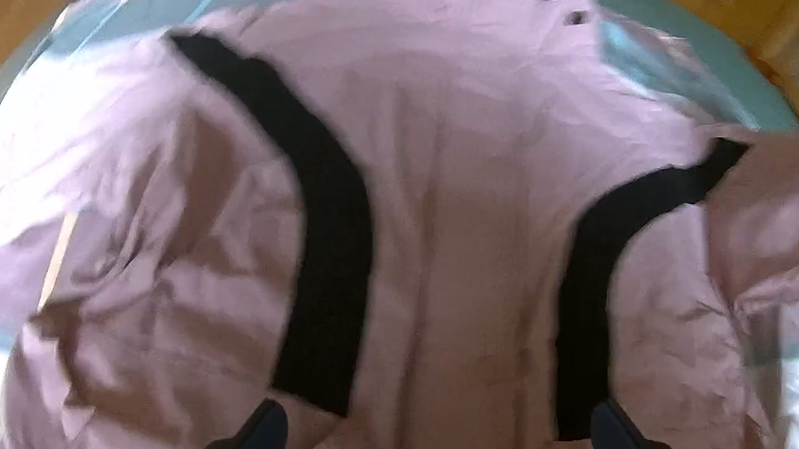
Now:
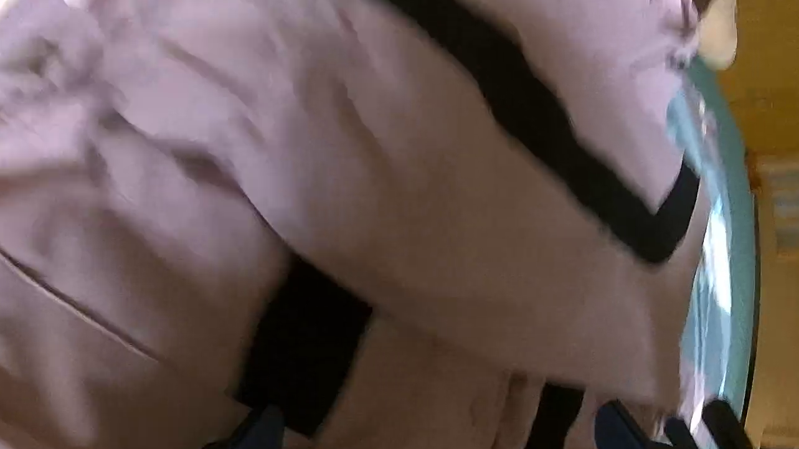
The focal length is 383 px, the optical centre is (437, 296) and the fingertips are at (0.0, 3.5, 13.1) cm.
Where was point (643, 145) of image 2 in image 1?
[586, 109]
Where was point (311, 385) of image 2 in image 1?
[330, 374]
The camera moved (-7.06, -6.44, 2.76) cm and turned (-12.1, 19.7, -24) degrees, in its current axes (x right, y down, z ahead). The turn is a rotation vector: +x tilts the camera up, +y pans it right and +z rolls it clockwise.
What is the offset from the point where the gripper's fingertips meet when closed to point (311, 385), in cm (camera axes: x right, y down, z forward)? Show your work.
Same point in image 1: (330, 374)
Lens distortion: small
Without the rotation = (330, 374) rotated by (12.1, -19.7, 24) degrees = (161, 211)
Shift in y = 211 − 385 = -174 px
Pixels from centre = 211 − 296 = -85 px
Depth = (focal length × move down − pixels from centre × move ahead) ÷ shift = (383 × (-6.44) − (-85) × 2.76) ÷ (-174) = (-2466.52 − (-234.6)) ÷ (-174) = -2231.92 ÷ (-174) = 12.8 cm
Right of the camera ≈ -4.5 cm
Down from the camera ≈ 3.2 cm
From the fingertips = (right, down, depth) − fingertips = (-4.5, 3.2, 12.8) − (0.0, 3.5, 13.1) = (-4.5, -0.3, -0.3) cm
If I closed now, would that point be between the fingertips? maybe
